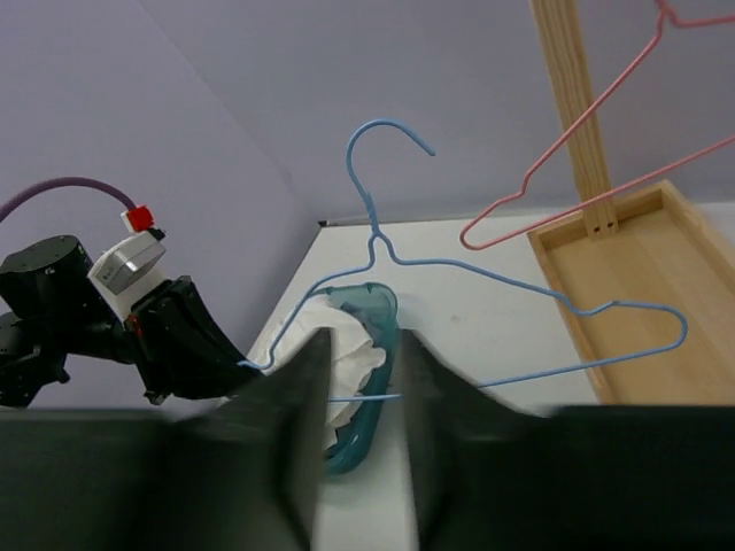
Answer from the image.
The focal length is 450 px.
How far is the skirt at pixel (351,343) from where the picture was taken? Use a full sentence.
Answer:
The skirt at pixel (351,343) sits 718 millimetres from the camera.
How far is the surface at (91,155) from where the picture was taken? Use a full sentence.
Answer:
The surface at (91,155) sits 824 millimetres from the camera.
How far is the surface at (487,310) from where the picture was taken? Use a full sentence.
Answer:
The surface at (487,310) sits 805 millimetres from the camera.
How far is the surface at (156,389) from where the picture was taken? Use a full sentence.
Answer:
The surface at (156,389) sits 404 millimetres from the camera.
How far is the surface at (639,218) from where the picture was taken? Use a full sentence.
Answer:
The surface at (639,218) sits 765 millimetres from the camera.
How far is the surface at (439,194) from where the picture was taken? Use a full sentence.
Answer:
The surface at (439,194) sits 1025 millimetres from the camera.
